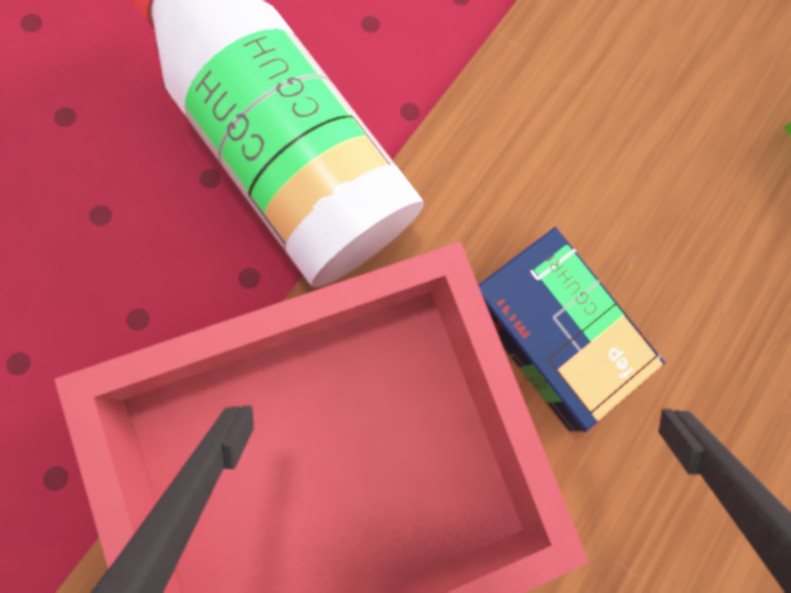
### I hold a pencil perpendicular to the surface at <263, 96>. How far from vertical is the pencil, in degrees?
9 deg

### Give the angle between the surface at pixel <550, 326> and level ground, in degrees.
0 deg

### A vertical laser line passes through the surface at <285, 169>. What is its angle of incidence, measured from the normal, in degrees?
29 deg

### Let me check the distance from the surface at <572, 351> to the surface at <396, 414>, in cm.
7 cm

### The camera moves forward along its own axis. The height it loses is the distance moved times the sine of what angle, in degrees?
77 deg

